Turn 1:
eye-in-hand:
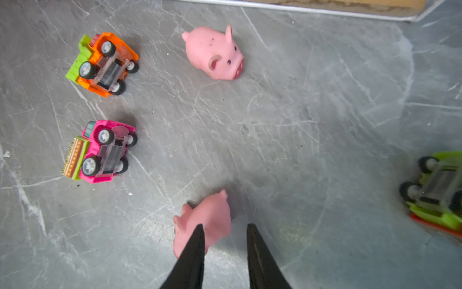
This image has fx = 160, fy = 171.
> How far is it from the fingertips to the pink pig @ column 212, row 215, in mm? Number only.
20
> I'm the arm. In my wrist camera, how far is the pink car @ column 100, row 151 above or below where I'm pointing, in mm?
up by 27
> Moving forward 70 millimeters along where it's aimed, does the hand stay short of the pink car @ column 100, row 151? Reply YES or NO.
NO.
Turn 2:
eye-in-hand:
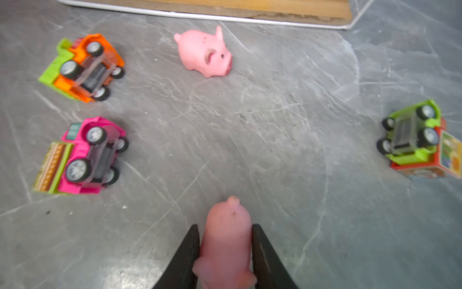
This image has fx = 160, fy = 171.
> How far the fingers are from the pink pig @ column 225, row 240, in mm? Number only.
13
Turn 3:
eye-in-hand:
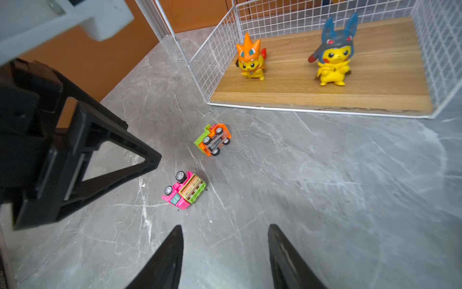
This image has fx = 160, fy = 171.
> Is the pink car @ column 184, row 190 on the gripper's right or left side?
left
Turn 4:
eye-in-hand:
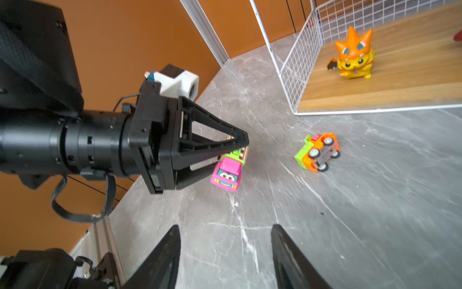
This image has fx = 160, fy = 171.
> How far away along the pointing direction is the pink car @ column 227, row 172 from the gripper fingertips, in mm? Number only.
67
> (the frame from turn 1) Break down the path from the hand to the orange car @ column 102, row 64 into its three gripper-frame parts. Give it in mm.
left by 96 / up by 80 / forward by 80
